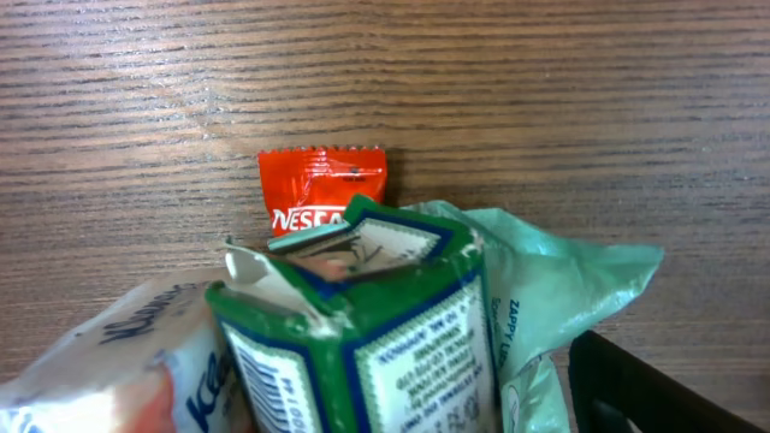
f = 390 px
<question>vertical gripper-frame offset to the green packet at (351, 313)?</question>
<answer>0.041 m up.</answer>
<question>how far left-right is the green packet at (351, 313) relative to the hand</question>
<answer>0.003 m left.</answer>
